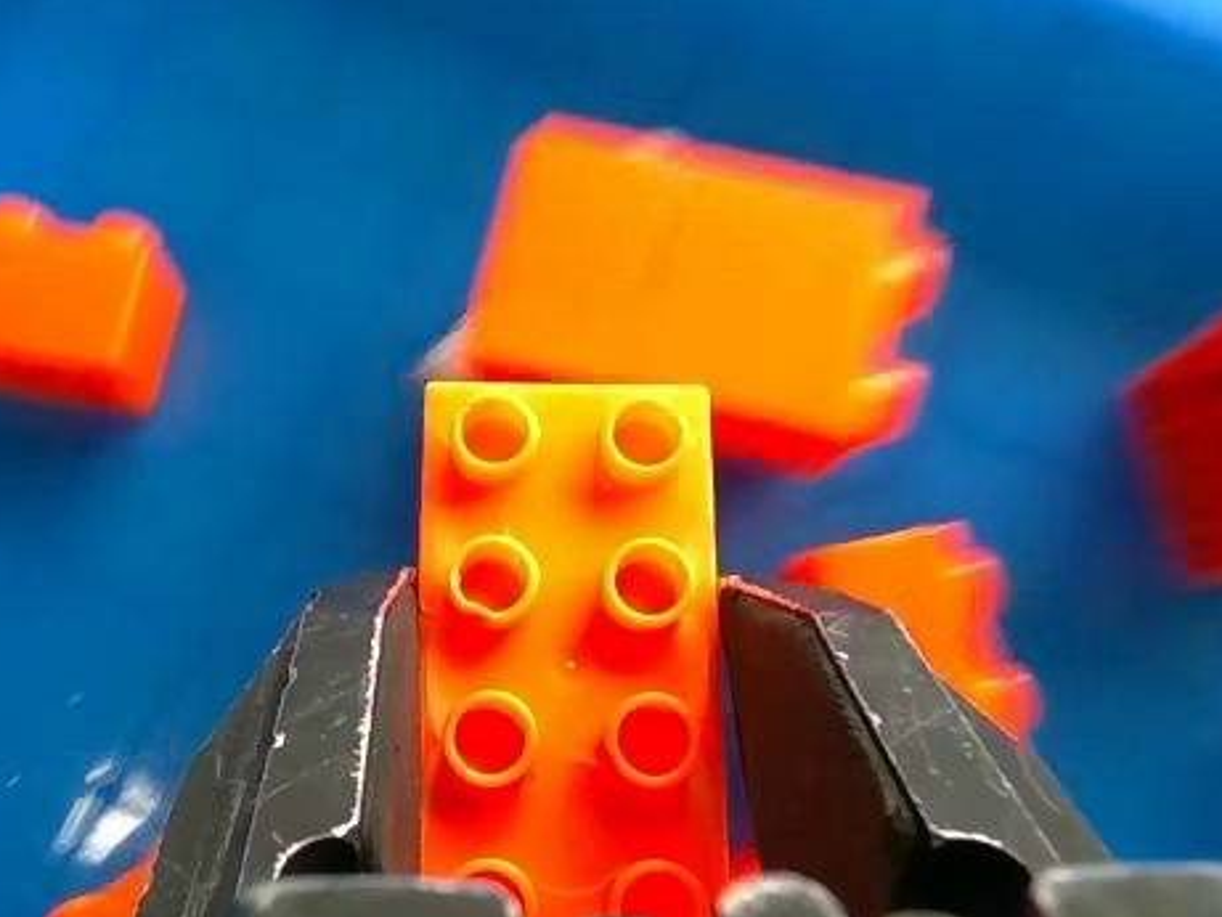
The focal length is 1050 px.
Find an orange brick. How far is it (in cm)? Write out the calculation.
Position in the image: (27, 306)
Endpoints: (26, 395), (53, 217)
Size in the image = √((53 − 26)² + (395 − 217)²) = 180 px
Real size ≈ 2.6 cm
Depth = focal length × real size ÷ size in the image = 1050 × 2.6 ÷ 180 = 15.2 cm
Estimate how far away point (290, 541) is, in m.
0.154
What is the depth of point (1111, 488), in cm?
15.5
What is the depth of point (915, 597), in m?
0.130
